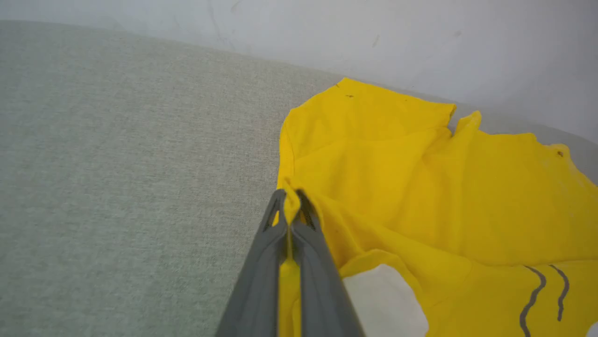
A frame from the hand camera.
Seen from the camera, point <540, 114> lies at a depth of 21.0 in.
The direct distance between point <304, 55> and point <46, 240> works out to 16.5 in.
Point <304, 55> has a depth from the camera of 16.8 in.
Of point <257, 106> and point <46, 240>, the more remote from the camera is point <257, 106>.
